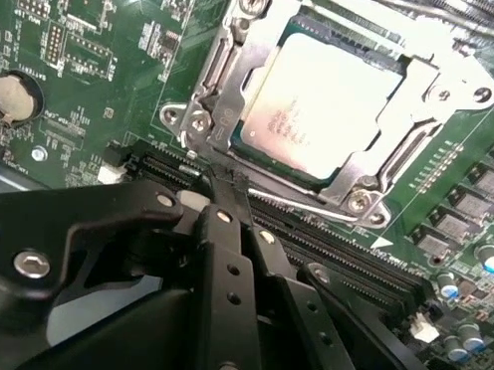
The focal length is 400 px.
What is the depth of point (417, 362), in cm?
9.4
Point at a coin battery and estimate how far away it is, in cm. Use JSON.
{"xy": [13, 97], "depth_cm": 16.8}
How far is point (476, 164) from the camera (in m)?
0.141
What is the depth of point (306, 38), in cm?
12.7
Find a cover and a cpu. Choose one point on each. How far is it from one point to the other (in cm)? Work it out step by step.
Cover: pixel (233, 92), depth ≈ 14.3 cm
Cpu: pixel (324, 93), depth ≈ 13.5 cm
Offset in the image plane ≈ 3.0 cm
Depth offset = 14.3 − 13.5 = 0.8 cm
Total distance = √(offset in the image plane² + depth offset²) = √(3.0² + 0.8²) = 3.1 cm
